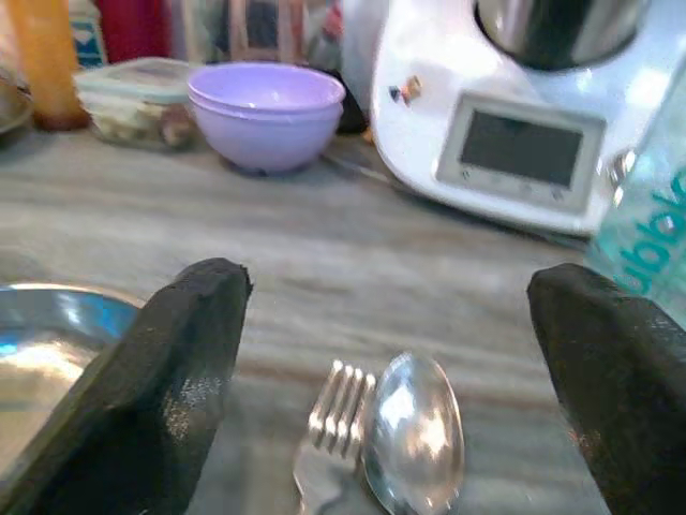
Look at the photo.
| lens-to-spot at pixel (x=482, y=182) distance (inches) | 14.2 |
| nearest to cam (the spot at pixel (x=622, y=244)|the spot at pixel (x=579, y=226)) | spot at pixel (x=622, y=244) |
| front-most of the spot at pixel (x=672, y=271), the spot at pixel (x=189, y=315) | spot at pixel (x=189, y=315) |
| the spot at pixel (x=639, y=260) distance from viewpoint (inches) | 8.4 |
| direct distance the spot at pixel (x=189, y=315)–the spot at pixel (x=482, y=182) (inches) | 13.0 |
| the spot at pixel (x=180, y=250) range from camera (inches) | 11.4 |
